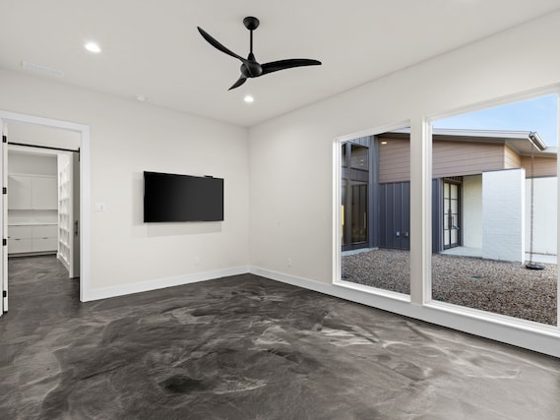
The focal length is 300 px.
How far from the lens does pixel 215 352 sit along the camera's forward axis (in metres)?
2.74

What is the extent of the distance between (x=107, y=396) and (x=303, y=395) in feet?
4.42

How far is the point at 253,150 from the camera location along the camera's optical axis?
612 centimetres

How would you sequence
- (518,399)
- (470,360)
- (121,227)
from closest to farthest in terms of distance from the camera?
1. (518,399)
2. (470,360)
3. (121,227)

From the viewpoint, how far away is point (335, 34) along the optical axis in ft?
9.89

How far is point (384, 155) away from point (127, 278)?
17.8 feet

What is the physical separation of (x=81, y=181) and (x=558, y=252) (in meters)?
5.55

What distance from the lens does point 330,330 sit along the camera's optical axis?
3.23 meters

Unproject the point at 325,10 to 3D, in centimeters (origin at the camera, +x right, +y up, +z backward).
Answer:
(40, 175, -266)

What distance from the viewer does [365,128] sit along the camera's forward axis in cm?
412

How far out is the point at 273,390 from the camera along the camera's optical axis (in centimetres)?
216

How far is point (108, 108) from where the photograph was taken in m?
4.54

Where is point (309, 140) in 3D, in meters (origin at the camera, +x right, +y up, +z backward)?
(0.48, 1.14, -4.96)

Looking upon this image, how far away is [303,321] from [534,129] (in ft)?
10.7

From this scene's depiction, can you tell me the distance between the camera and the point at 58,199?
8.26 metres

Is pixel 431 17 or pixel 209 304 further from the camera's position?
pixel 209 304

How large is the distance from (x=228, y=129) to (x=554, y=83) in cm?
479

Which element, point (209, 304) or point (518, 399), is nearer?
point (518, 399)

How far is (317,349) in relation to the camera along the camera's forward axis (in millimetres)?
2773

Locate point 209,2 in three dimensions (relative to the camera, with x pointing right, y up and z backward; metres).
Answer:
(-0.60, 1.76, -2.58)

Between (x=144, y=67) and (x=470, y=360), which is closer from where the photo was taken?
(x=470, y=360)

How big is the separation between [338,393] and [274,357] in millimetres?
694

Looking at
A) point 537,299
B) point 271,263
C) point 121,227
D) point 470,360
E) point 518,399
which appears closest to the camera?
point 518,399
